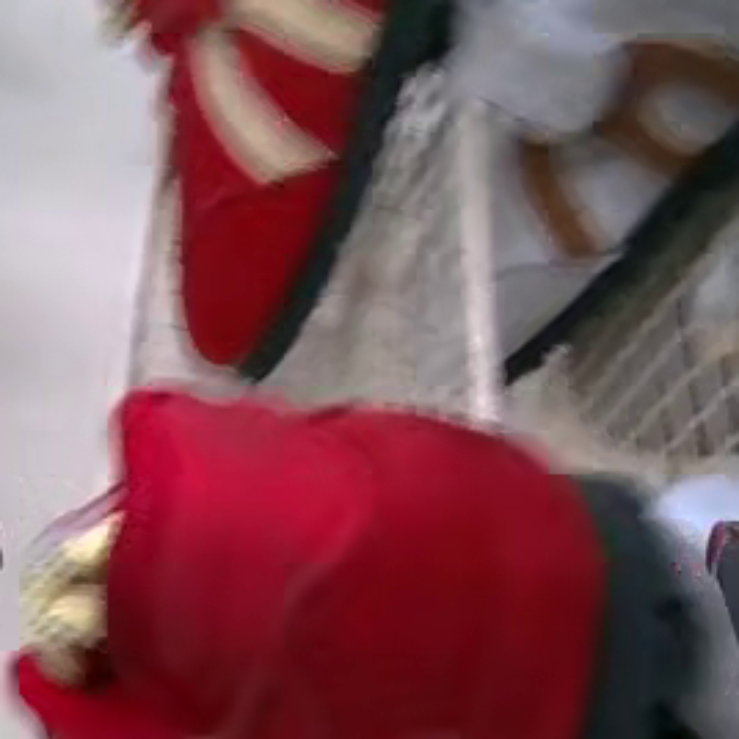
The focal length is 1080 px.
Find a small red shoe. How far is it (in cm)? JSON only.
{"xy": [359, 690], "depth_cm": 10.7}
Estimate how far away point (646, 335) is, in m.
0.277
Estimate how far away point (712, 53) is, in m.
0.197
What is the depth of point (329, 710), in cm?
10.8
